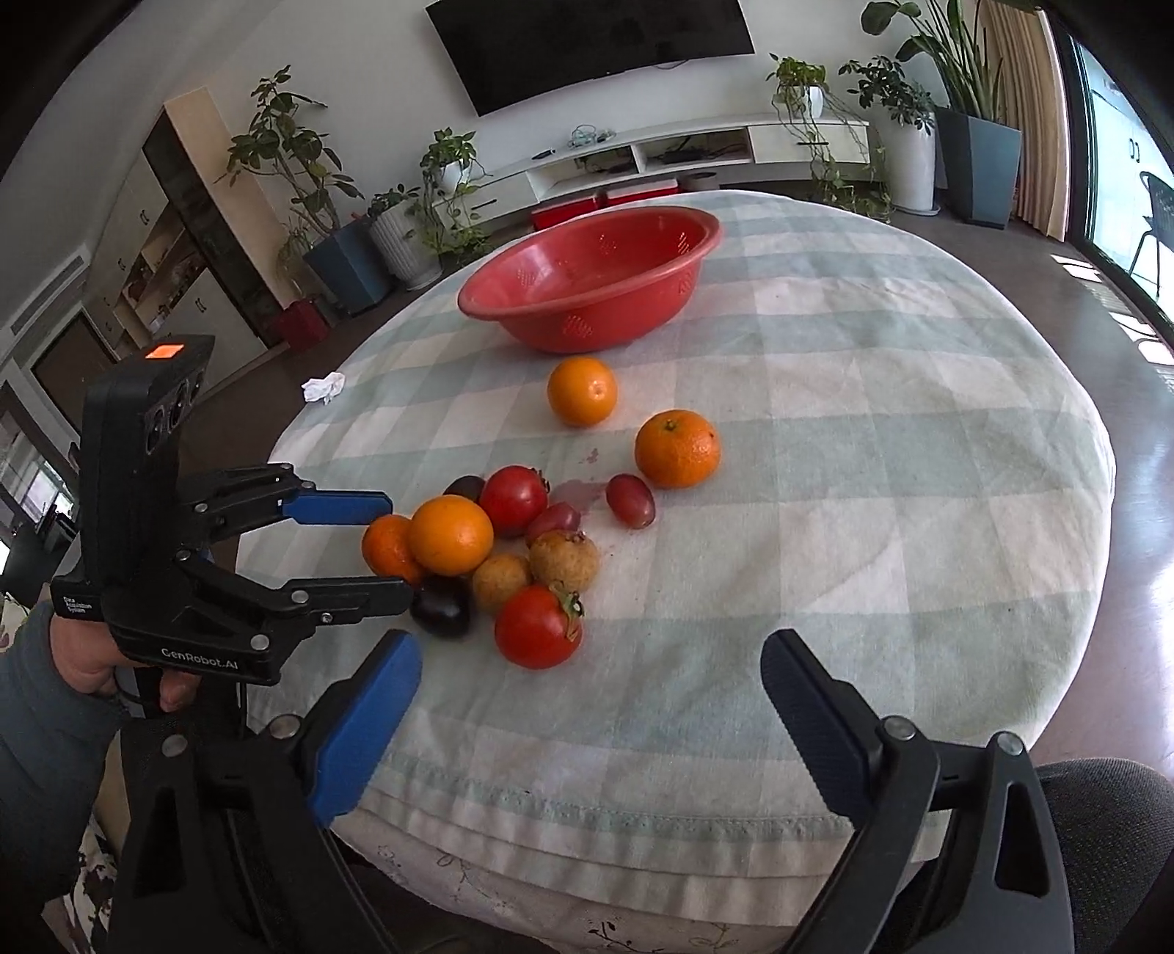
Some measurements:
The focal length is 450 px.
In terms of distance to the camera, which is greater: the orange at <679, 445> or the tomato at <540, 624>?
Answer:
orange
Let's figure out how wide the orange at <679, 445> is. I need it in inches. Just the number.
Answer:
1.5
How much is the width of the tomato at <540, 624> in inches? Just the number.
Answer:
1.3
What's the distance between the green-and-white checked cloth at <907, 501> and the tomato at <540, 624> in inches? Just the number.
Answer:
6.4
